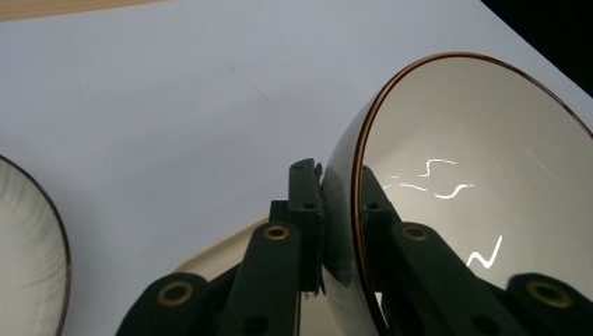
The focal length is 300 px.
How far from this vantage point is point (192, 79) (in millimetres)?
248

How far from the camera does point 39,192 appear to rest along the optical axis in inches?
5.92

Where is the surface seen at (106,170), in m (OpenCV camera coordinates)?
(-0.122, 0.001, 0.194)

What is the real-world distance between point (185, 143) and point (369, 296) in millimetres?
189

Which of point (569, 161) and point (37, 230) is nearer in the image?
point (569, 161)

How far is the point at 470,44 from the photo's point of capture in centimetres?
40.5

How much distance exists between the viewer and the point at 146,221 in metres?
0.185

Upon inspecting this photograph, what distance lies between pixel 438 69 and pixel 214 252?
0.151 meters

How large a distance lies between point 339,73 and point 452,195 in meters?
0.213

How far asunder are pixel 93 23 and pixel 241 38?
0.121 meters

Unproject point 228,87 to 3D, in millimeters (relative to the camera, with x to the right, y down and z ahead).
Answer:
(-57, -68, 254)

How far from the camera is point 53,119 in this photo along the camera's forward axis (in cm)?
20.0

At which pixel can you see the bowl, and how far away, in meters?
[483,189], 0.114 meters

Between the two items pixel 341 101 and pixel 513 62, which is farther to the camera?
pixel 513 62

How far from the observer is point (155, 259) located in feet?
0.580

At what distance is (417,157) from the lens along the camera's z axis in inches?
4.71

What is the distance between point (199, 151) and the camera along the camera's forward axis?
21.8 centimetres

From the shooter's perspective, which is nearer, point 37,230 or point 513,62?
point 37,230
